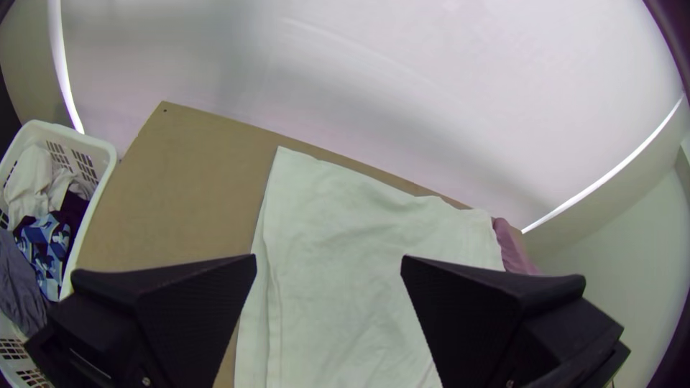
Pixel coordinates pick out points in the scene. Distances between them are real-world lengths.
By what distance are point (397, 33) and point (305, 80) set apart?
7.65 inches

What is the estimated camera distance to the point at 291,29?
344 millimetres

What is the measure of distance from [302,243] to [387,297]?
17.4 centimetres

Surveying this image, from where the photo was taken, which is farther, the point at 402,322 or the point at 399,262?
the point at 399,262

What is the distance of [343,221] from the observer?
445 mm

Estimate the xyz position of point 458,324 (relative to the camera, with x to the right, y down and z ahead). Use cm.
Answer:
(4.1, 3.9, 6.3)

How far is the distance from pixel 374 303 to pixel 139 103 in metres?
0.685

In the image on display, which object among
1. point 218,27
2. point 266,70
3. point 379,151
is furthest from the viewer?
point 379,151

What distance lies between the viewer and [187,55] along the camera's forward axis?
36.7 centimetres

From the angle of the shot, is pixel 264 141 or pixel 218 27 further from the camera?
pixel 264 141

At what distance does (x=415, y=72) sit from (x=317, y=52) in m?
0.185

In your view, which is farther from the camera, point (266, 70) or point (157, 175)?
point (266, 70)

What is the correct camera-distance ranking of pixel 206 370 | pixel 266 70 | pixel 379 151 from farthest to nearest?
1. pixel 379 151
2. pixel 266 70
3. pixel 206 370

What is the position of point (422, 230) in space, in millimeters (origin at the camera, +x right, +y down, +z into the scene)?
(209, 70, 517)

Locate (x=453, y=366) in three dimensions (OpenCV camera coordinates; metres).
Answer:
(0.042, 0.056, 0.061)

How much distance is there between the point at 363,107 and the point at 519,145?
44.5cm

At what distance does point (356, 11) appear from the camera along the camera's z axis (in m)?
0.311

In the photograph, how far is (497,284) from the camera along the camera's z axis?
5.1cm

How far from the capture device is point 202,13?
0.976 feet

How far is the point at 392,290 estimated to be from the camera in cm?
41.1

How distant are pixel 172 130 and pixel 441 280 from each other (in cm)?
47.8

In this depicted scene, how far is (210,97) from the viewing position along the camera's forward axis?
45.8 cm

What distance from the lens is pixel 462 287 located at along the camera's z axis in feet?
0.209
